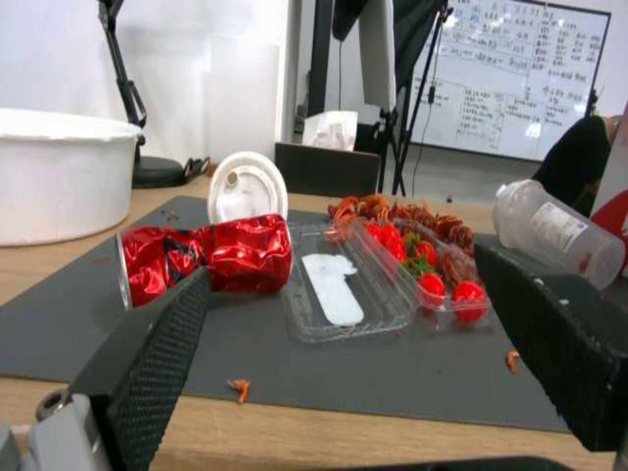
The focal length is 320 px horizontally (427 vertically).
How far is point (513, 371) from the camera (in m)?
0.233
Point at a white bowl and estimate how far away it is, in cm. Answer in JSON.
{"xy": [66, 164], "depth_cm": 31.9}
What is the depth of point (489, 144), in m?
2.514
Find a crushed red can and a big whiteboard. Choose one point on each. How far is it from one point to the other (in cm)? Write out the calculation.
Crushed red can: pixel (245, 254), depth: about 26.1 cm
Big whiteboard: pixel (517, 63), depth: about 237.8 cm
Offset in the image plane: about 189.2 cm
Depth offset = 237.8 - 26.1 = 211.7 cm
Total distance = sqrt(offset in the image plane^2 + depth offset^2) = sqrt(189.2^2 + 211.7^2) = 283.9 cm
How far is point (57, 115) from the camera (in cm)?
46.0
